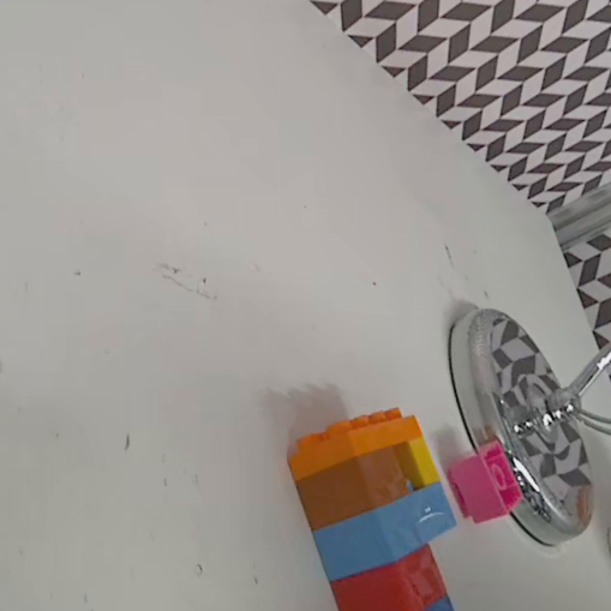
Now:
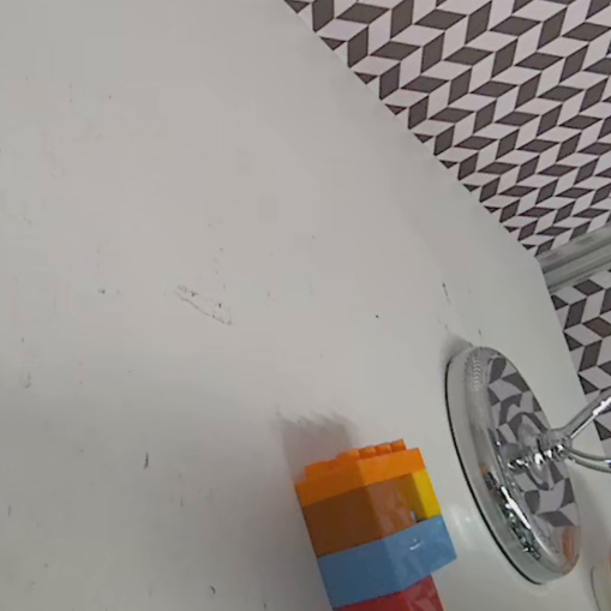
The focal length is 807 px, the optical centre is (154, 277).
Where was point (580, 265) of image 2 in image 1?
[593, 220]
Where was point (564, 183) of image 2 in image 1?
[573, 137]
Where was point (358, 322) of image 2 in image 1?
[354, 289]
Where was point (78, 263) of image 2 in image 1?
[52, 245]
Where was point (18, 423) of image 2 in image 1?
out of view
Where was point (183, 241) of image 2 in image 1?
[164, 217]
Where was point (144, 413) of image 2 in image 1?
[125, 393]
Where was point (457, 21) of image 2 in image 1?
out of view
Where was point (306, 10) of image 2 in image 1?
out of view
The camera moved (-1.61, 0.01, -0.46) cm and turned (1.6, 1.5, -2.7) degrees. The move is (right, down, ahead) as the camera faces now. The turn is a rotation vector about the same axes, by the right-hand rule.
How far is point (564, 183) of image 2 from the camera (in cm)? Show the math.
Match in image 1: (573, 137)
Lens distortion: small, but non-square pixels can throw off triangulation
Depth by eye ≈ 80.9 cm
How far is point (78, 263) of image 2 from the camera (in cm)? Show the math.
Match in image 1: (52, 245)
Lens distortion: small
With the camera's turn undone = (52, 245) rotated by (-1.6, -1.5, 2.7) degrees = (32, 262)
Shift in x = 32 − 78 = -46 px
Pixels from centre = 32 − 154 = -122 px
Depth = (focal length × move right − pixels from centre × move ahead) / shift = (807 × (-1.61) − (-122) × (-0.46)) / (-46) = (-1299.27 − 56.12) / (-46) = -1355.39 / (-46) = 29.5 cm
